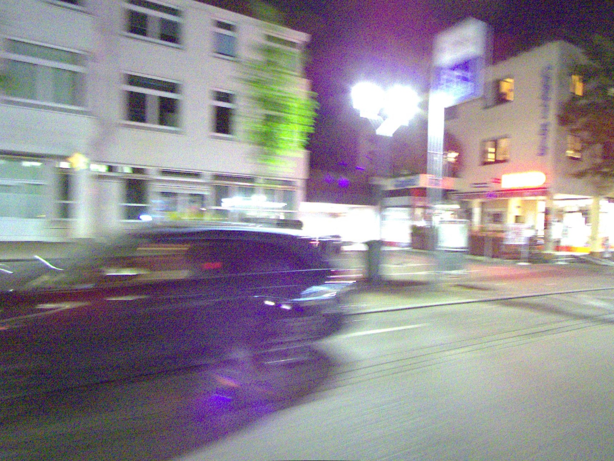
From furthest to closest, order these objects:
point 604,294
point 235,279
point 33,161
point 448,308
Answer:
point 33,161 > point 604,294 > point 448,308 > point 235,279

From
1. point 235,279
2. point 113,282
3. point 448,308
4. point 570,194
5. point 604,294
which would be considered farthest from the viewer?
point 570,194

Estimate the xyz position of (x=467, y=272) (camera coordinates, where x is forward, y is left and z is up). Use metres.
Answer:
(11.83, -5.08, -1.27)

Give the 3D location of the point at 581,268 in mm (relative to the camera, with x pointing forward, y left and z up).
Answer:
(14214, -10555, -1405)

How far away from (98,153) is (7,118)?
3221 millimetres

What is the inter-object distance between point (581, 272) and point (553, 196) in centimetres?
1031

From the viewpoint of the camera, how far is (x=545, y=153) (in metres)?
17.7

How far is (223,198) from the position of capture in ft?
70.2

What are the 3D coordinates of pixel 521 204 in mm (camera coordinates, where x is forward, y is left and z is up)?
(23145, -13331, 1563)

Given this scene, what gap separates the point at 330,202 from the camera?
26.4 m

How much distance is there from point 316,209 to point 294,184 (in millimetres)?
7423

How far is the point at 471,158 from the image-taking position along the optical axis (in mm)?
21405

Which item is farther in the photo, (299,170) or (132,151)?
(299,170)

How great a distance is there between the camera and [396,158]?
23236mm

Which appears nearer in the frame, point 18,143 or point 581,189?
point 18,143

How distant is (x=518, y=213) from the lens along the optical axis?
2331cm

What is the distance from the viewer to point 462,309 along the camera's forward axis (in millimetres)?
6975

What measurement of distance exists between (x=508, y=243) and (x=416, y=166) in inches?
284

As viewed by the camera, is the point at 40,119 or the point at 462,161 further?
the point at 462,161

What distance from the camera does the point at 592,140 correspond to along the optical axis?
61.9ft

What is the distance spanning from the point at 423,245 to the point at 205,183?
1188cm

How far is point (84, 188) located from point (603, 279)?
18.8 meters

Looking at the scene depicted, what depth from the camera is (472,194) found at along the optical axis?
21058mm
